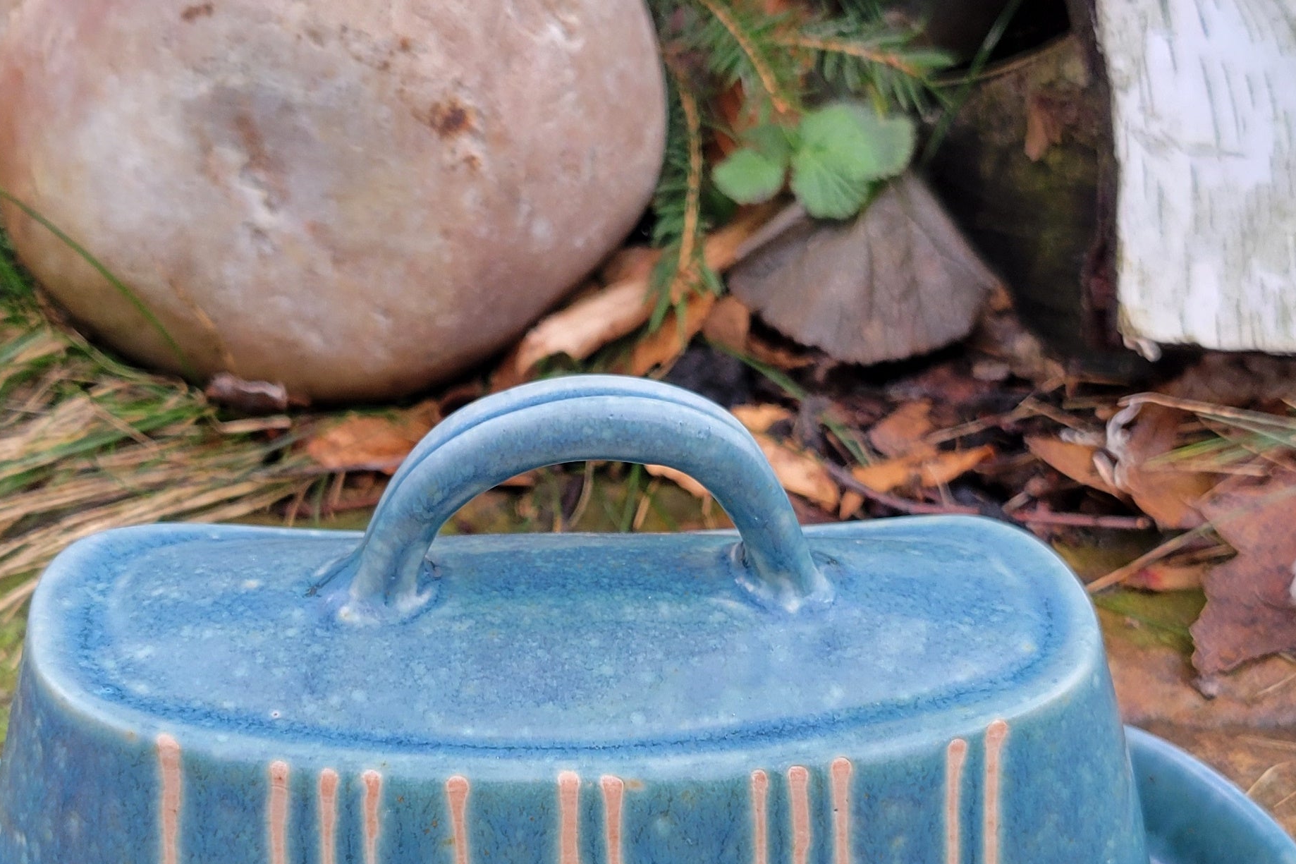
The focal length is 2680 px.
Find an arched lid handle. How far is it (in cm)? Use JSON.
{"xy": [563, 441], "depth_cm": 34.3}
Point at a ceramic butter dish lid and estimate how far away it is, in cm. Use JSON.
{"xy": [559, 804], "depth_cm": 33.3}
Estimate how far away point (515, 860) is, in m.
0.335
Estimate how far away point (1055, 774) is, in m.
0.348
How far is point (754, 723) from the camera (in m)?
0.339
